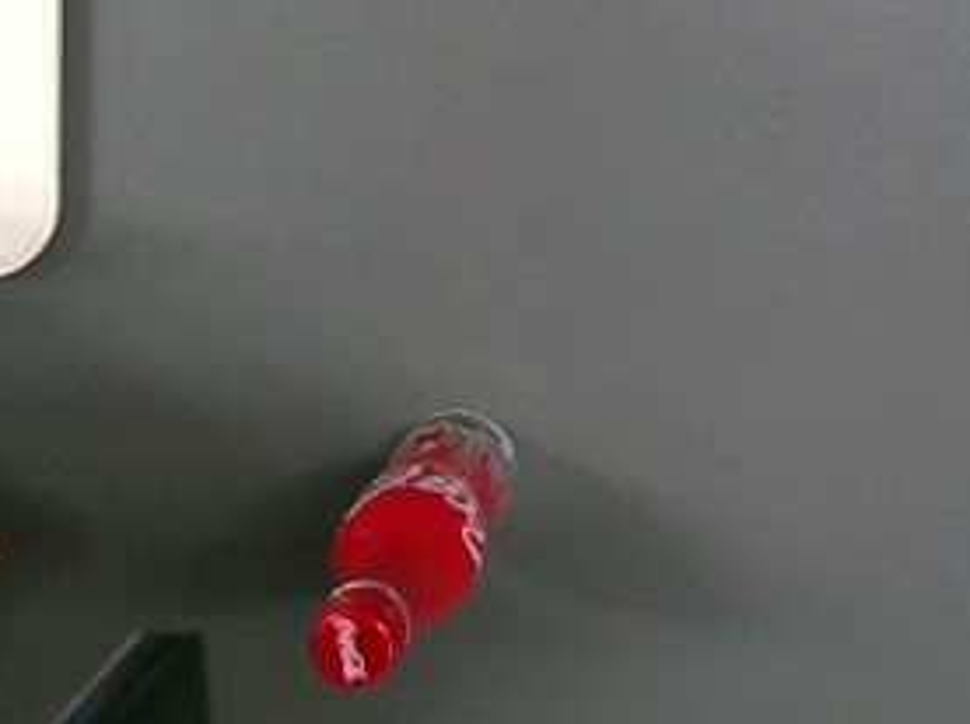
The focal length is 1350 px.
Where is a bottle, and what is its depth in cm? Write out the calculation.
Position in the image: (414, 536)
Edge pixels: (345, 518), (473, 582)
Size in the image = √((473 - 345)² + (582 - 518)²) = 143 px
Real size ≈ 5.1 cm
Distance = focal length × real size / size in the image = 1350 × 5.1 / 143 = 48.1 cm
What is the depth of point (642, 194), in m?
0.590
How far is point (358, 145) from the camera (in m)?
0.588
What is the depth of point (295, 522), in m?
0.606
